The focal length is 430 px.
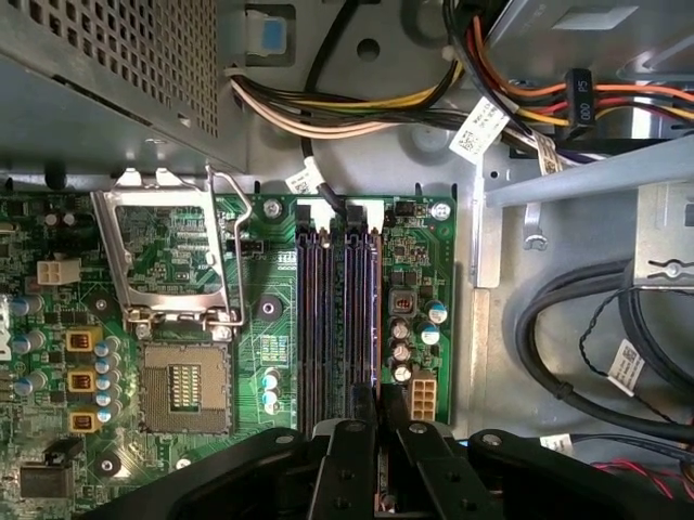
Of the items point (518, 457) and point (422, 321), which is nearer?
point (518, 457)

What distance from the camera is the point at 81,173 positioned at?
18.9 centimetres

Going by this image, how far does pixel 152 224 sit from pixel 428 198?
4.75 inches

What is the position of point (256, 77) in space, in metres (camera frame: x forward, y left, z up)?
(0.189, 0.040, 0.083)

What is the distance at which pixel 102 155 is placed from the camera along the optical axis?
0.141 metres

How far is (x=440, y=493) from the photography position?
0.265 feet

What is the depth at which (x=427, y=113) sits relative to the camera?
17.8cm

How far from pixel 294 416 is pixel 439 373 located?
6.8 centimetres

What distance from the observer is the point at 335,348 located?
7.26 inches

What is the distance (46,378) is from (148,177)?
110 mm

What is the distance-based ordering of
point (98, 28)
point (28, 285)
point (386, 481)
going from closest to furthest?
1. point (98, 28)
2. point (386, 481)
3. point (28, 285)

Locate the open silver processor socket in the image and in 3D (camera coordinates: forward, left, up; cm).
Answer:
[179, 384], at (19.1, 7.5, -5.4)

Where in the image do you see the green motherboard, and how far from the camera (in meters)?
(428, 244), 0.186 meters

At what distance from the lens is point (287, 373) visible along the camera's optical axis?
0.191m

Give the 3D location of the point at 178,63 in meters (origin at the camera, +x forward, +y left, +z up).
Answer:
(0.118, 0.047, 0.056)

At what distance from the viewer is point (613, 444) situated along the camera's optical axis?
0.650ft

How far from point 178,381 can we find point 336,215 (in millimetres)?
103

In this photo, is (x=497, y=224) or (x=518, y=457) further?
(x=497, y=224)

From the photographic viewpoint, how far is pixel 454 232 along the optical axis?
18.6 centimetres
